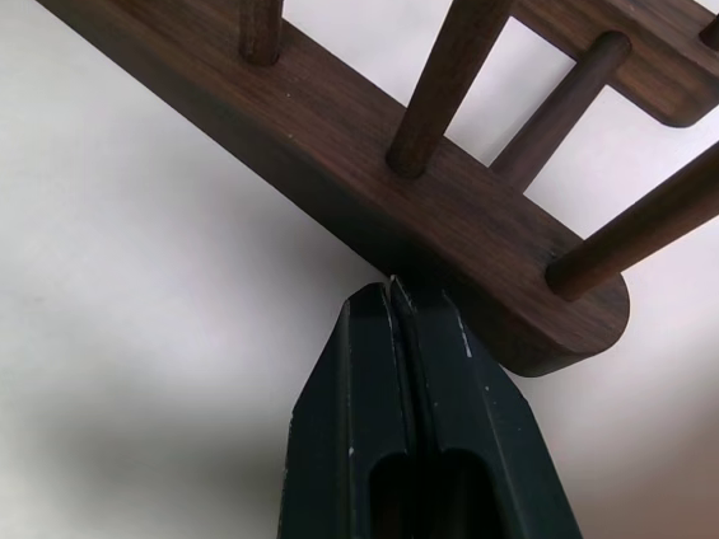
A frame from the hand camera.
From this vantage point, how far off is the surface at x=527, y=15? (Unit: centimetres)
16.9 centimetres, roughly.
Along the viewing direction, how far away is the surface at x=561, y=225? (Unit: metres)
0.097 metres or so.
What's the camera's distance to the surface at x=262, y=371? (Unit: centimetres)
About 10.1 centimetres from the camera.
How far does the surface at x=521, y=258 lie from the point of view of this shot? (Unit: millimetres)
93 millimetres from the camera.
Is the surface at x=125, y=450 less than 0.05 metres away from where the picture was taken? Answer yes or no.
No.
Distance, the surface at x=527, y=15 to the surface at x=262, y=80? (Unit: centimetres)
About 11.2 centimetres, straight-line.
